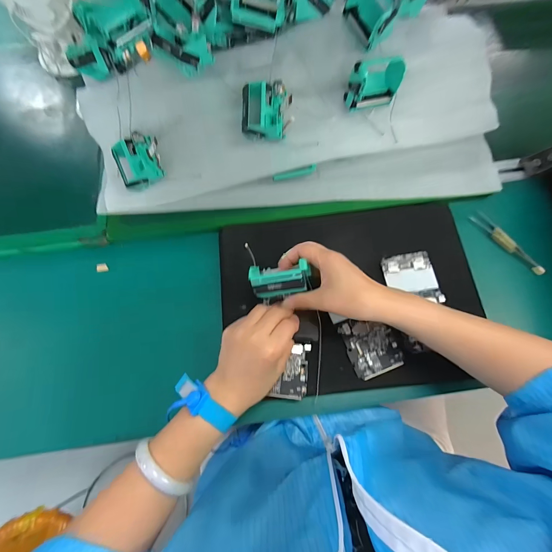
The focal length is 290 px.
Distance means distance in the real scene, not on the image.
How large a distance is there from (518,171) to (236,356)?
0.54 m

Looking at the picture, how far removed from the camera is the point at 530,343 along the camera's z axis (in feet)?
0.93

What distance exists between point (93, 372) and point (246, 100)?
1.01 m

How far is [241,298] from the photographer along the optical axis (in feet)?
1.31

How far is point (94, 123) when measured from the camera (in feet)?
1.45

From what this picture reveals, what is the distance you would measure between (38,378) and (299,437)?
836mm

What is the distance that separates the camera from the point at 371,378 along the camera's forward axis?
36.0 cm

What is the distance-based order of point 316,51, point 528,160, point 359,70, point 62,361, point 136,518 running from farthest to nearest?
point 62,361, point 528,160, point 316,51, point 359,70, point 136,518

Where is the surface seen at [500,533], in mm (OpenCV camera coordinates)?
(153, 175, 198)

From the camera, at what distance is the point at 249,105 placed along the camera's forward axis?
14.83 inches

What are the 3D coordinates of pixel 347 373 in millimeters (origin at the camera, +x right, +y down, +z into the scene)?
(90, 122, 365)

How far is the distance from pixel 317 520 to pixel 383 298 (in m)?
0.21

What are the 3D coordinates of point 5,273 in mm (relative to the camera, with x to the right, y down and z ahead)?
(-631, -6, 678)

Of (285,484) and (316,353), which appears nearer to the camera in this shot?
(285,484)

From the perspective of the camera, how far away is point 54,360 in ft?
2.79

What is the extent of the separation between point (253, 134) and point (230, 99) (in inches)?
2.36

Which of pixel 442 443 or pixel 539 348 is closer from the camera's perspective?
pixel 539 348

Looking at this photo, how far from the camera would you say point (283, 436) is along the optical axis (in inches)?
15.46

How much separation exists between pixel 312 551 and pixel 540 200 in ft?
1.86

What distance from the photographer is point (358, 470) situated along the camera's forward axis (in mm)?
233

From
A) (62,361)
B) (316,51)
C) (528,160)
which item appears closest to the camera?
(316,51)

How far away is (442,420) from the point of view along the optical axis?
21.02 inches

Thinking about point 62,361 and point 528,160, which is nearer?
point 528,160
